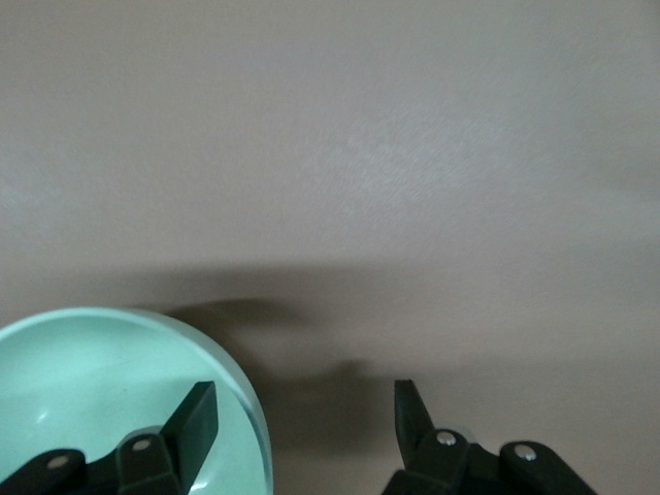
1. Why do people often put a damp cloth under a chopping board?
It stops the board from sliding around while they cut.
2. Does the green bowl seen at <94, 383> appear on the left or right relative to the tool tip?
left
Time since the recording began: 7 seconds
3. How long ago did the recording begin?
The recording began 7 seconds ago.
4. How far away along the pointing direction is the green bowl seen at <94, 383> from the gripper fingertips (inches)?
1.1
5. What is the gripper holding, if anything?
Nothing, it's open
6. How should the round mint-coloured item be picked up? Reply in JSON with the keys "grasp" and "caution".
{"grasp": "pinch the rim with one finger inside and one outside", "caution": "grip gently and keep it level so it doesn't tip"}
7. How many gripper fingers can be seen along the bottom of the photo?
Two gripper fingers can be seen.
